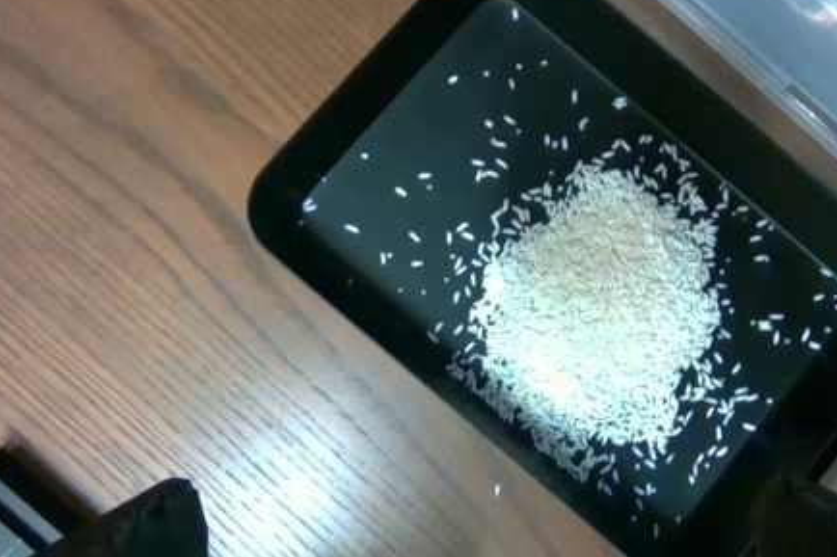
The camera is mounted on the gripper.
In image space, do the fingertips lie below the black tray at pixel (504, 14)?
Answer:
Yes.
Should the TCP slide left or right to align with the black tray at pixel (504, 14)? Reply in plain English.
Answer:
To grasp the black tray, the jaws have to slide right.
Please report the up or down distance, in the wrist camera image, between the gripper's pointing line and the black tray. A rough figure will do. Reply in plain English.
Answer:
To bring the jaws onto the black tray vertically in the wrist view, the gripper should travel 58 millimeters up.
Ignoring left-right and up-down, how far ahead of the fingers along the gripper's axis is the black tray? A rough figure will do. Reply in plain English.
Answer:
Looking down the gripper's axis, the fingertips are behind the black tray by 280 millimeters.
